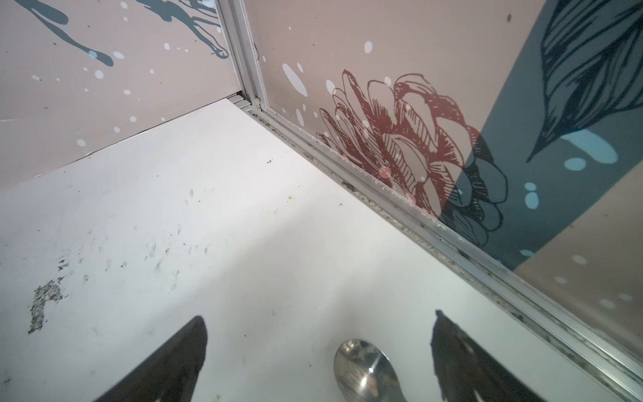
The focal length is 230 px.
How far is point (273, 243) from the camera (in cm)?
22.5
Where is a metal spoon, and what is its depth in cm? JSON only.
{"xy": [365, 372], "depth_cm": 14.6}
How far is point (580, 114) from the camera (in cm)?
14.4
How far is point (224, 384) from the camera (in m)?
0.16
